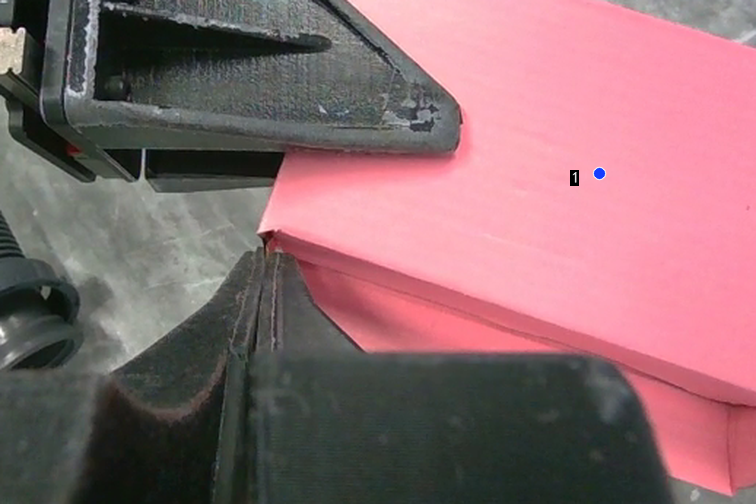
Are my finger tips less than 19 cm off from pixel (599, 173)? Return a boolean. true
